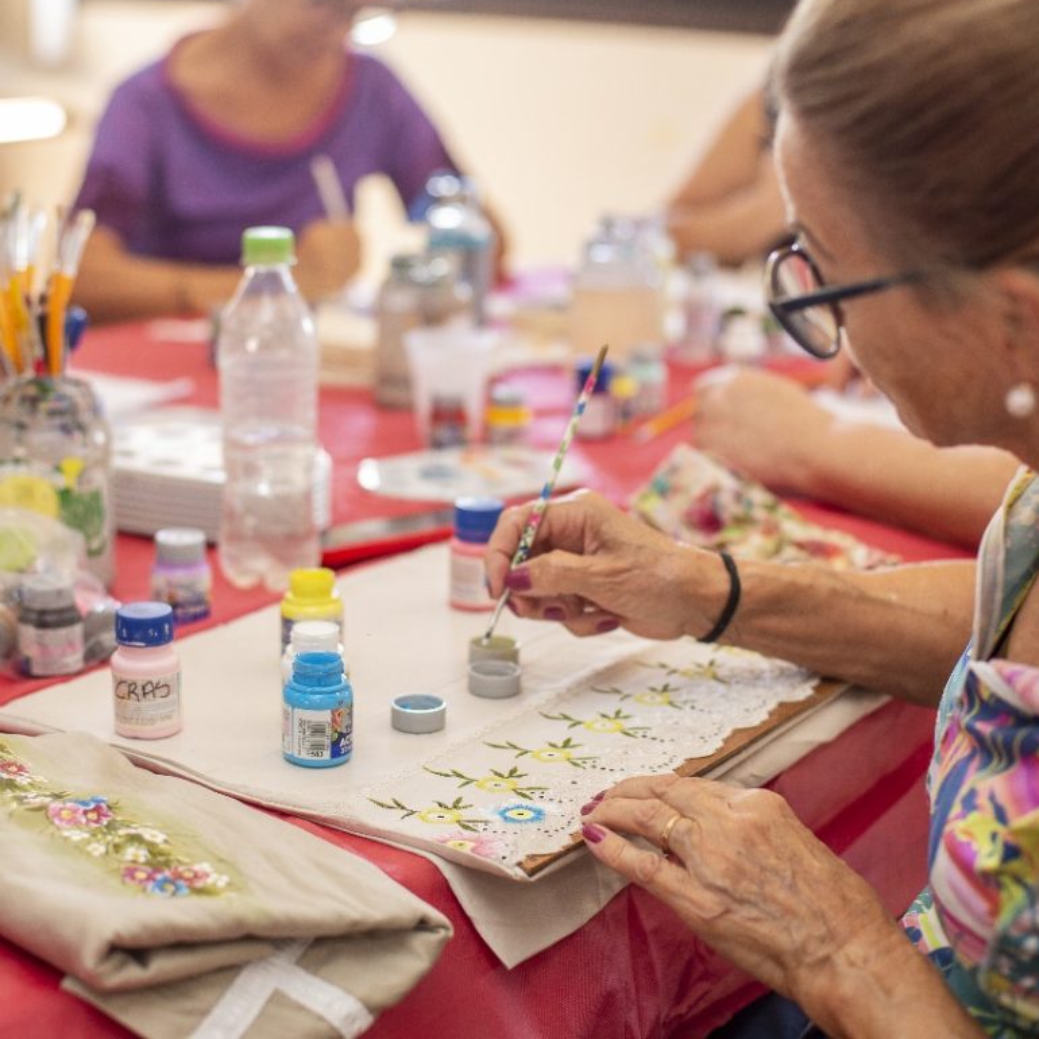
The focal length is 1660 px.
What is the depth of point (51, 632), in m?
1.23
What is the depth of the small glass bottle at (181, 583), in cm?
136.6
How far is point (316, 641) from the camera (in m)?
1.11
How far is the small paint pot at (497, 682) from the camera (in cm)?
122.7
